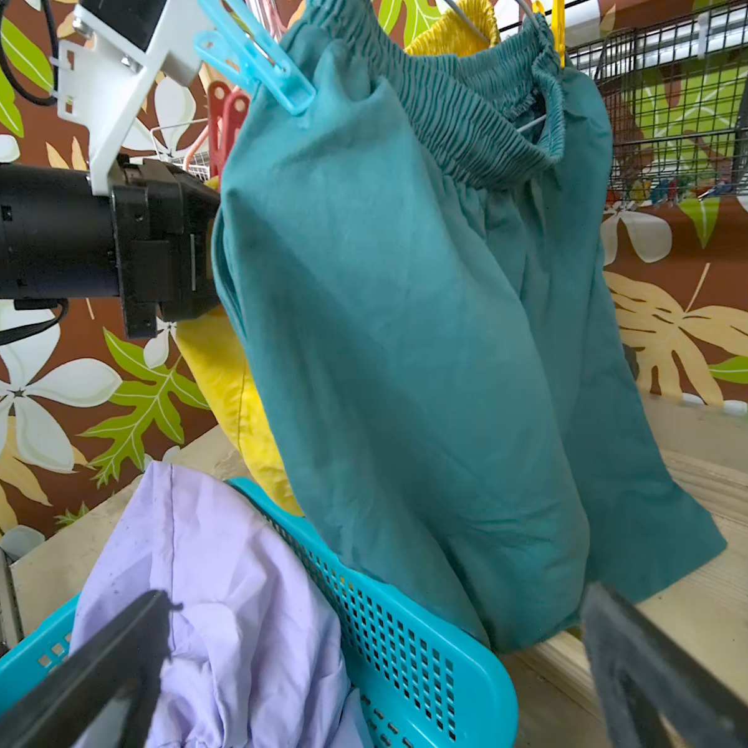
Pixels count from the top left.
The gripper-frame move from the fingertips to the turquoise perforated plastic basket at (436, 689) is 2 inches to the right, 9 inches down and 4 inches forward.
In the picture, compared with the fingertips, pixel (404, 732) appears lower.
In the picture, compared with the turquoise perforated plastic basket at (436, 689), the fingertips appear higher.
